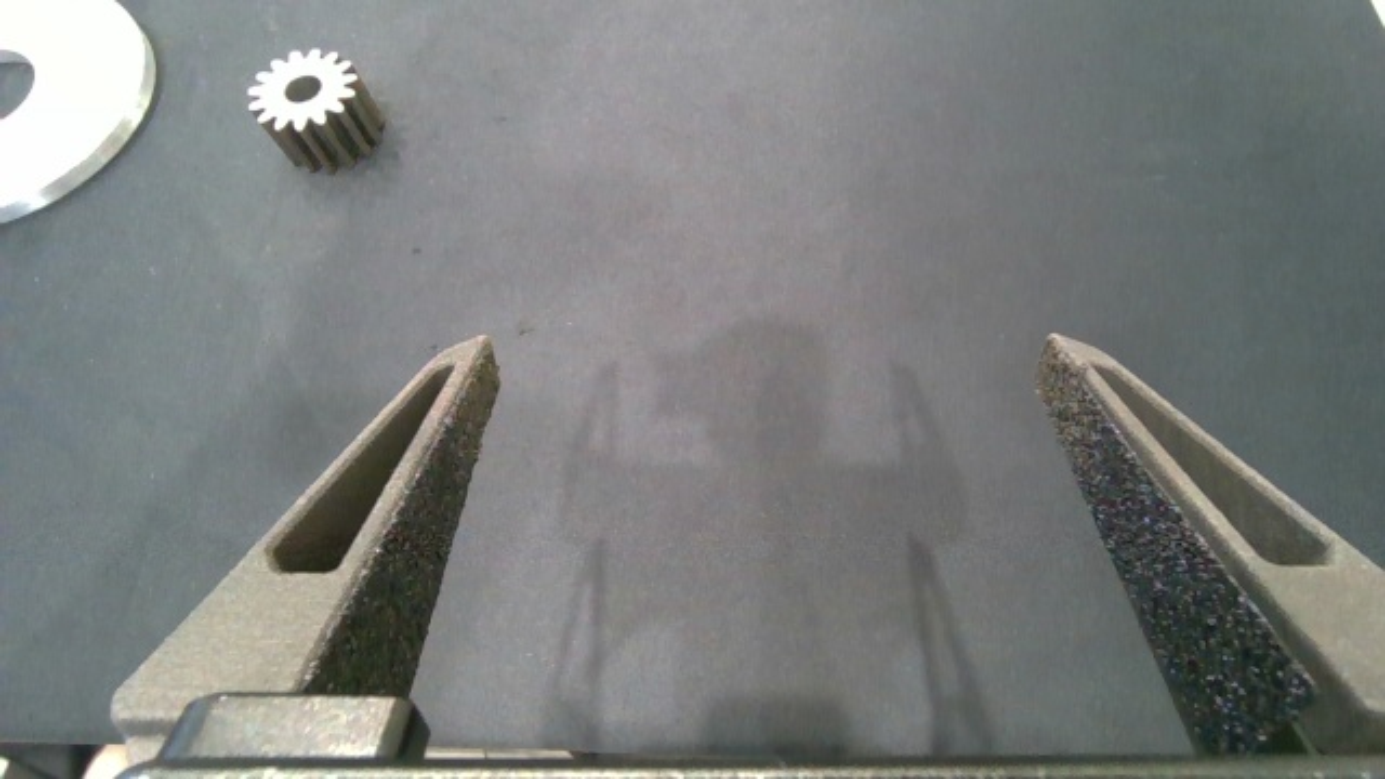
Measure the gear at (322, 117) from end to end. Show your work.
Actual size: about 4.8 cm
Endpoints: (280, 58), (353, 160)
Apparent size = sqrt((353 - 280)^2 + (160 - 58)^2) = 125 px
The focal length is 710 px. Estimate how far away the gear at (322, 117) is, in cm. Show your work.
Depth = focal length * actual size / apparent size = 710 * 4.8 / 125 = 27.3 cm
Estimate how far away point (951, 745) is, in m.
0.203
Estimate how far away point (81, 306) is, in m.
0.268
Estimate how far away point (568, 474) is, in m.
0.237
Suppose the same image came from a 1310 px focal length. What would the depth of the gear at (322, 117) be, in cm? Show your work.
Depth = focal length * actual size / apparent size = 1310 * 4.8 / 125 = 50.3 cm
